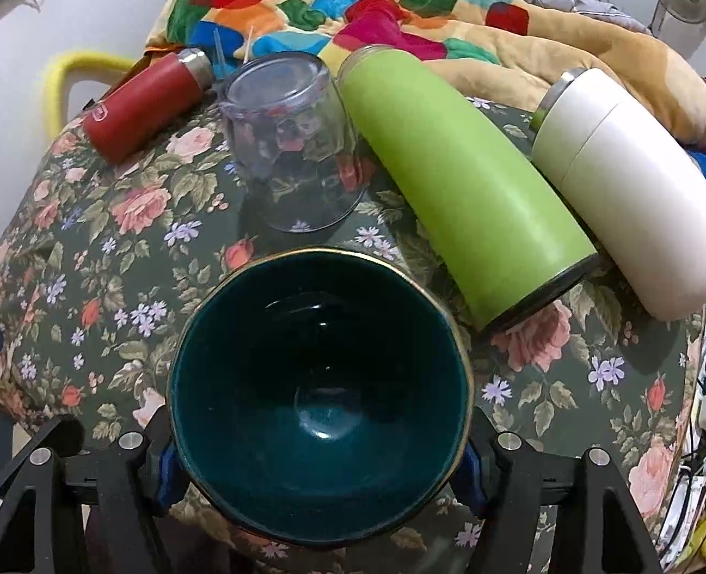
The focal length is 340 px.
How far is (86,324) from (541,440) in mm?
285

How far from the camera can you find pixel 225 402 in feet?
0.301

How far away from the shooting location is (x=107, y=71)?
84.2 centimetres

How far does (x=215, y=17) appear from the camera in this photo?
410mm

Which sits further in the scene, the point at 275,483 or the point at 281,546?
the point at 281,546

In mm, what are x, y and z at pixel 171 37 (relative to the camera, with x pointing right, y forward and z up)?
(-357, 480, 525)

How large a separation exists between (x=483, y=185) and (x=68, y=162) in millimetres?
507

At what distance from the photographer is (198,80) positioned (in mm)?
224

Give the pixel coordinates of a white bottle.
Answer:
(635,185)

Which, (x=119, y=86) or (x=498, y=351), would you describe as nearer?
(x=498, y=351)

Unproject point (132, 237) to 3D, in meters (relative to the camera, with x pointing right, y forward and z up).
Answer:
(-0.156, 0.202, 0.036)

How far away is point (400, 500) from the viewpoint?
7.1 cm

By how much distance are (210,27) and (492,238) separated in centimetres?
59.4

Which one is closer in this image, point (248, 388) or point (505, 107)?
point (248, 388)

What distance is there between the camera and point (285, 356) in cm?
11.3

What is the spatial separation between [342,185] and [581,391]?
0.168 m

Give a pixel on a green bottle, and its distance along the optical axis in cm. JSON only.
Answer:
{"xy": [461, 185], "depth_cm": 12.9}

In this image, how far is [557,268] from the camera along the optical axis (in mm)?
102

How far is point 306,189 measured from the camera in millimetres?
162

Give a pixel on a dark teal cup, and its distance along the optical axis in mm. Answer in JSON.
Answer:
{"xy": [319, 396], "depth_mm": 120}
